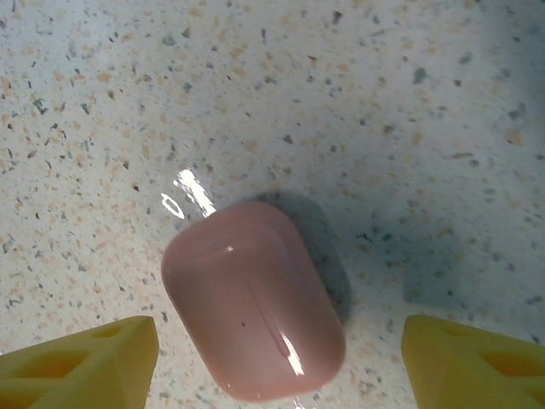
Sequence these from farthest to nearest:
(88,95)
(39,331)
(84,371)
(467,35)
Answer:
(39,331)
(88,95)
(467,35)
(84,371)

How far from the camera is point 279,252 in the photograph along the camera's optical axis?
92mm

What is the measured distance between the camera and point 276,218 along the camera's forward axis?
0.309 ft

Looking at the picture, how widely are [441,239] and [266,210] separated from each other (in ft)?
0.17

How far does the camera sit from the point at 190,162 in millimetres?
107

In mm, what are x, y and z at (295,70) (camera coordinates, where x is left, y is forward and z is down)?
(-6, 96, -40)

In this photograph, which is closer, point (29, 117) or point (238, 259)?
point (238, 259)

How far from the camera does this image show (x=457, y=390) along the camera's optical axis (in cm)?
6.6

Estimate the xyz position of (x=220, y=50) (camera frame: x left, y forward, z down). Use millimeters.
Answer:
(16, 99, -47)

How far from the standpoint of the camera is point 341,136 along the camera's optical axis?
9.7cm

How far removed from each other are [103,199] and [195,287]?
50 mm

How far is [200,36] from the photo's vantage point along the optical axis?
99 mm

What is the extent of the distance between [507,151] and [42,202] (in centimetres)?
15.3

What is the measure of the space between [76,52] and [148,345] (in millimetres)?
94

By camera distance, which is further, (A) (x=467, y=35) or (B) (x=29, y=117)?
(B) (x=29, y=117)

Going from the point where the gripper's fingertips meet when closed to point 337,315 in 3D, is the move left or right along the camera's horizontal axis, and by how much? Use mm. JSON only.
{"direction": "right", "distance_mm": 18}

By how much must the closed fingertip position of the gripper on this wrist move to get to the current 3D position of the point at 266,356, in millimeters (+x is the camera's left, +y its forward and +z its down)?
(4, 2, 8)

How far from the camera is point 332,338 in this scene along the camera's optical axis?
95mm

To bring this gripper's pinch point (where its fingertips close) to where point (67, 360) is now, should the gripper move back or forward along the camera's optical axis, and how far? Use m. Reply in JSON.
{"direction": "back", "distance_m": 0.022}

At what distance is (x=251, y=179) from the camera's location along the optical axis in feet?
0.34

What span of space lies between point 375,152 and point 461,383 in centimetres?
6.0

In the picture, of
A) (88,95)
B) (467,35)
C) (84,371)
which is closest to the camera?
(84,371)

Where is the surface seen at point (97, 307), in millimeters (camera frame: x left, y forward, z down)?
(67, 126, 38)

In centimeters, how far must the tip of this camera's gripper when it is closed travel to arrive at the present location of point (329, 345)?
1.5

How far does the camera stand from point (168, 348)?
0.12 meters

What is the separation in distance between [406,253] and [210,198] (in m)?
0.06

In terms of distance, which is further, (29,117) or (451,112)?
(29,117)
